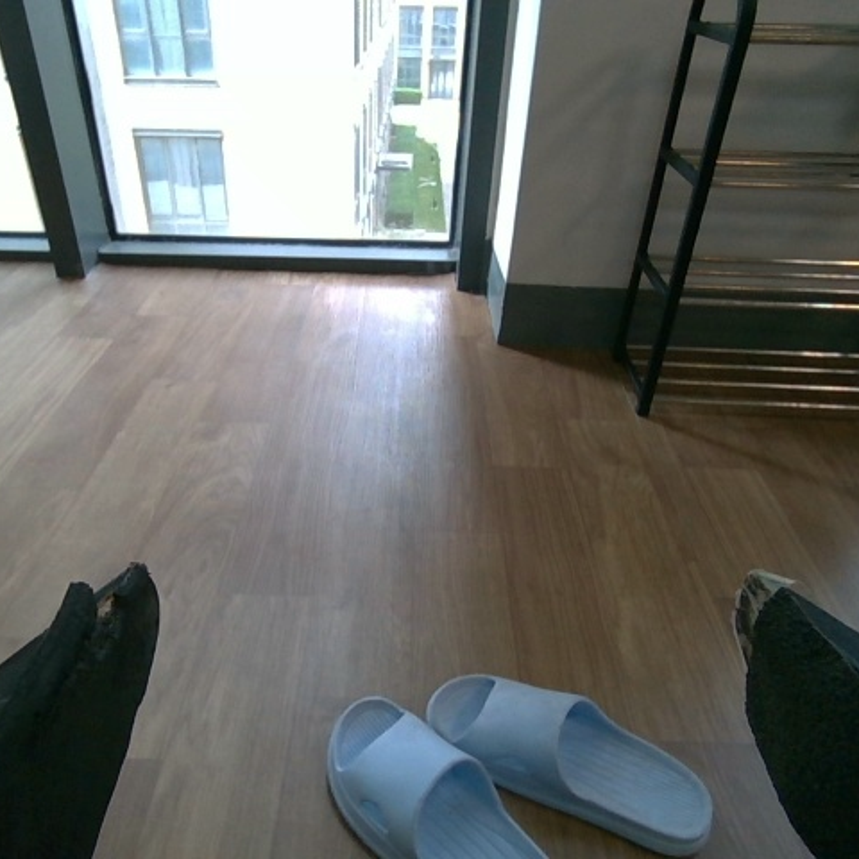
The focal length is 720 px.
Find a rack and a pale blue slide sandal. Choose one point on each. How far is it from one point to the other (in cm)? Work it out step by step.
Rack: pixel (816, 380), depth ≈ 119.4 cm
Pale blue slide sandal: pixel (550, 747), depth ≈ 55.9 cm
Offset in the image plane ≈ 69.5 cm
Depth offset = 119.4 − 55.9 = 63.5 cm
Distance = √(offset in the image plane² + depth offset²) = √(69.5² + 63.5²) = 94.1 cm
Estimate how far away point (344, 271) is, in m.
1.701
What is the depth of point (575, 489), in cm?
92.4
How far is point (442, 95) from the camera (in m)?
1.593
